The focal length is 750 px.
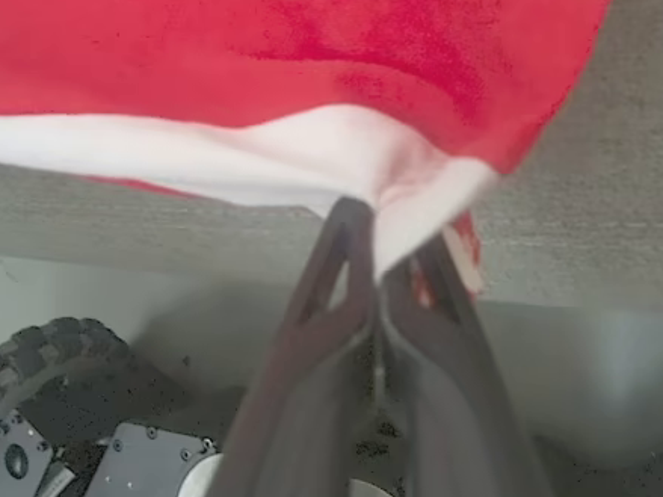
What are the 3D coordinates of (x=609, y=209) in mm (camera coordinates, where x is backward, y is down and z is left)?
(-158, -9, -61)

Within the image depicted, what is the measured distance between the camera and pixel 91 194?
231 millimetres

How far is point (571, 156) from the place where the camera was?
15.9 cm

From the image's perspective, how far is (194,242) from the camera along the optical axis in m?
0.22

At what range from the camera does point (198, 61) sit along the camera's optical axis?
16.9 cm

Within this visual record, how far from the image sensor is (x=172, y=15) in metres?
0.17

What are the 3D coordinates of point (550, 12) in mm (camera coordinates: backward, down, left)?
(-141, -47, -43)

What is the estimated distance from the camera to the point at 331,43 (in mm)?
156

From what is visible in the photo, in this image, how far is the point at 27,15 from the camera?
0.19 meters

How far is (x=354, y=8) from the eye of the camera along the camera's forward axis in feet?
0.51

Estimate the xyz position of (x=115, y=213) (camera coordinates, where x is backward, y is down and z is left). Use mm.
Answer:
(-229, -11, 64)

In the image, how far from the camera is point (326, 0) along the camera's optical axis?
0.16 meters

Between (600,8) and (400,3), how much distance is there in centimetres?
4.0
